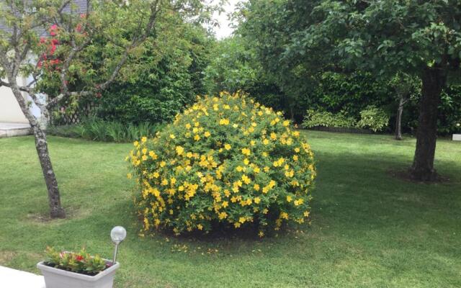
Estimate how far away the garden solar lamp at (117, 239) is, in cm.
289.8
